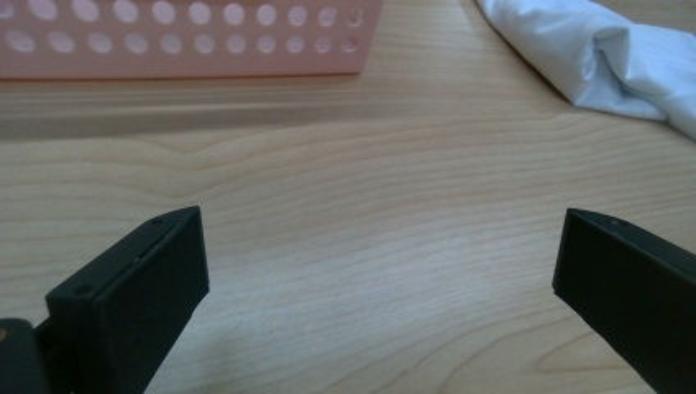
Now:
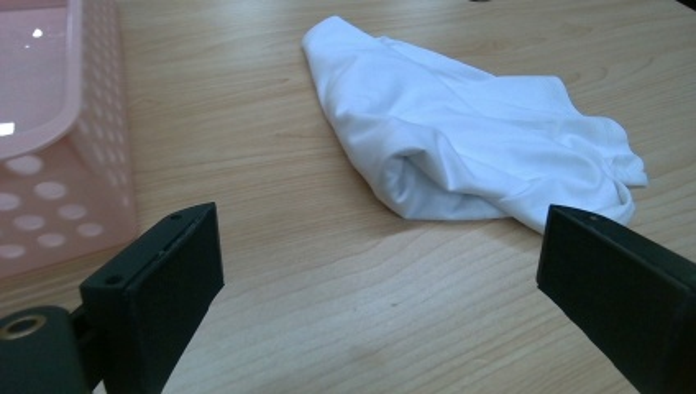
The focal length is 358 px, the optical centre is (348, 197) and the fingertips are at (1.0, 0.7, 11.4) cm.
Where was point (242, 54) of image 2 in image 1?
out of view
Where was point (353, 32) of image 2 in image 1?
out of view
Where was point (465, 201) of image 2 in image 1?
[626, 98]
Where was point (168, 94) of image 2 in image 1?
out of view
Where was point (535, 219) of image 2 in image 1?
[693, 120]
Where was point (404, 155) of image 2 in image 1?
[599, 36]
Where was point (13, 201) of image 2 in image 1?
out of view
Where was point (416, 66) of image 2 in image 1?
out of view
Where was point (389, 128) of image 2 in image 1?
[588, 15]
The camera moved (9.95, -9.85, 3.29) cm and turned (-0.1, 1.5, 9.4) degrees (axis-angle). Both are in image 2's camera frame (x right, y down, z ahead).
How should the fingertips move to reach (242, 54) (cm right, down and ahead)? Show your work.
In image 1: out of view, so can't triangulate
Depth by eye ~ 29.0 cm
Right of the camera = (x - centre x) * depth / focal length = (242 - 348) * 29.0 / 358 = -8.6 cm
Down from the camera = (y - centre y) * depth / focal length = (54 - 197) * 29.0 / 358 = -11.6 cm
From the fingertips = (right, down, depth) - fingertips = (-8.6, -11.6, 29.0) - (1.0, 0.7, 11.4) = (-9.6, -12.3, 17.6) cm
Between the fingers? no
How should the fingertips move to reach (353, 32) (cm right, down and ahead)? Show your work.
In image 1: out of view, so can't triangulate
Depth by eye ~ 28.5 cm
Right of the camera ~ 0.4 cm
Down from the camera ~ -13.3 cm
From the fingertips = (right, down, depth) - fingertips = (0.4, -13.3, 28.5) - (1.0, 0.7, 11.4) = (-0.6, -14.0, 17.1) cm
Between the fingers? no
